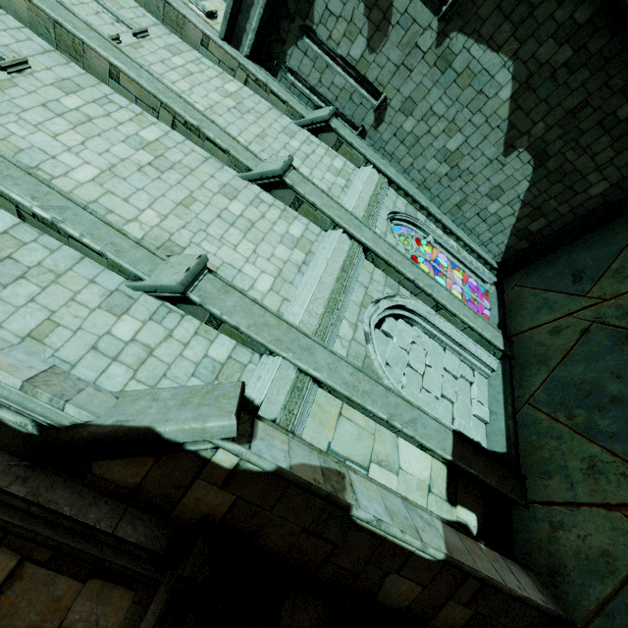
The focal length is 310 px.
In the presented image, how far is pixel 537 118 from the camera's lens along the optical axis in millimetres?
7168

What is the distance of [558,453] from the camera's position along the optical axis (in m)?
5.86

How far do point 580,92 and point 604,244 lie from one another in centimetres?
343

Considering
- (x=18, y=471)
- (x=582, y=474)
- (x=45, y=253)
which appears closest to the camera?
(x=18, y=471)

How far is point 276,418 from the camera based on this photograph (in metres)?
4.23

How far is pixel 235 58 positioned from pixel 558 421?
11039 mm

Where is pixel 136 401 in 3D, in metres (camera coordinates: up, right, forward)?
(-0.98, -1.97, 3.49)

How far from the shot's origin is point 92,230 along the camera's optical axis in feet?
13.9

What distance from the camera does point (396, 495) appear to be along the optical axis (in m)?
4.52

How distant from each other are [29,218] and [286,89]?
7.07 m

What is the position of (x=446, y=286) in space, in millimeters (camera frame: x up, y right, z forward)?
(828, 3937, 9297)

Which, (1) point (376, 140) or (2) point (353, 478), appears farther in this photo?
(1) point (376, 140)

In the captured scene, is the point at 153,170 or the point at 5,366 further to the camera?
the point at 153,170

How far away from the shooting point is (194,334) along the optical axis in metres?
4.53

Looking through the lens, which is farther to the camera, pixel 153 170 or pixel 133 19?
pixel 133 19

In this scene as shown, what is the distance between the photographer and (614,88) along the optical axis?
641 cm

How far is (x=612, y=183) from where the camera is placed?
745 cm

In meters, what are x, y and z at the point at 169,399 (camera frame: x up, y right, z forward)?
(-0.96, -1.62, 3.52)

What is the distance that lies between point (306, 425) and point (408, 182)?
771 centimetres

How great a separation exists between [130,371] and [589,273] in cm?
969

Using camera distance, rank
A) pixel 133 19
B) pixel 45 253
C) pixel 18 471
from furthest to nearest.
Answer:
pixel 133 19, pixel 45 253, pixel 18 471

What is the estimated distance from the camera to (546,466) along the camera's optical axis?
19.4 feet

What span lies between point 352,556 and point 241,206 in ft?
19.2
